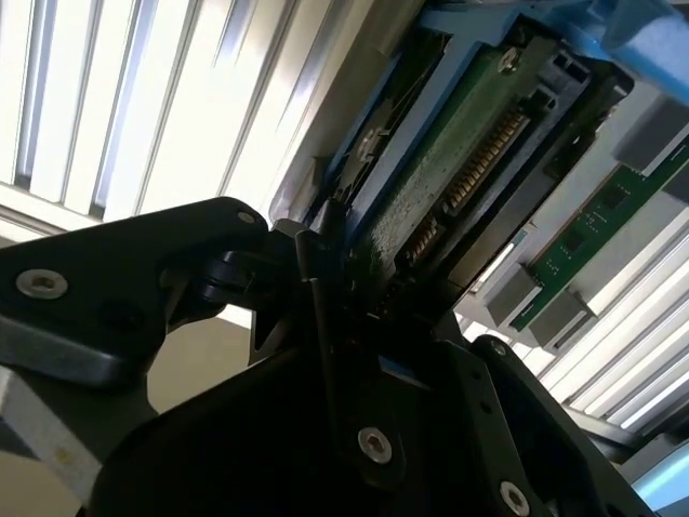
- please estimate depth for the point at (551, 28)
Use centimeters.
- 8.4 cm
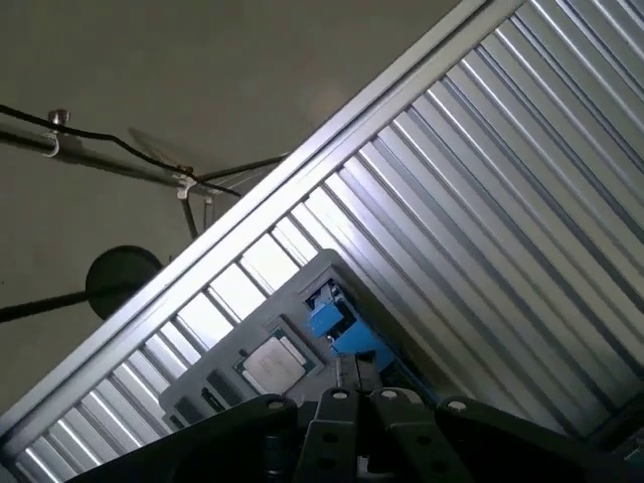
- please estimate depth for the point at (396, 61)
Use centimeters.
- 34.1 cm
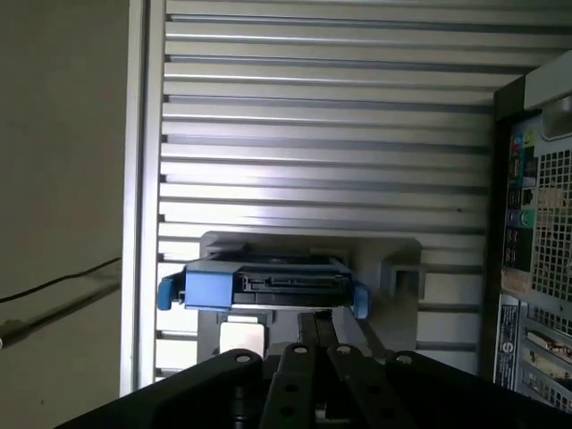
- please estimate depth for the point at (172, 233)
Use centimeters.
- 35.2 cm
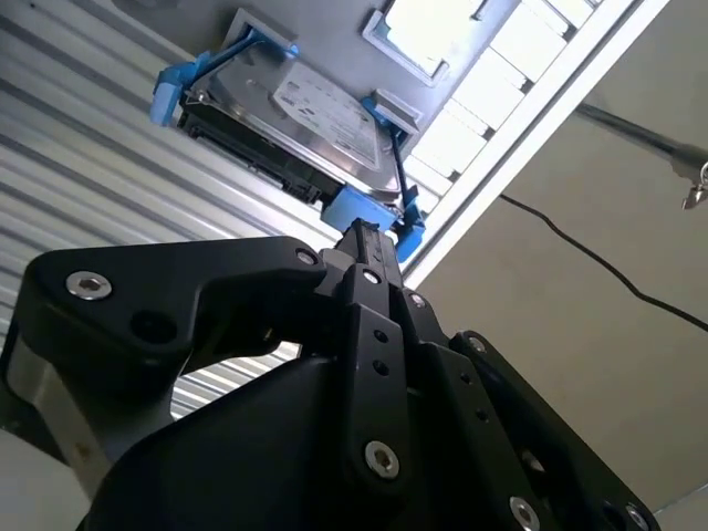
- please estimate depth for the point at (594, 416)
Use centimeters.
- 177.0 cm
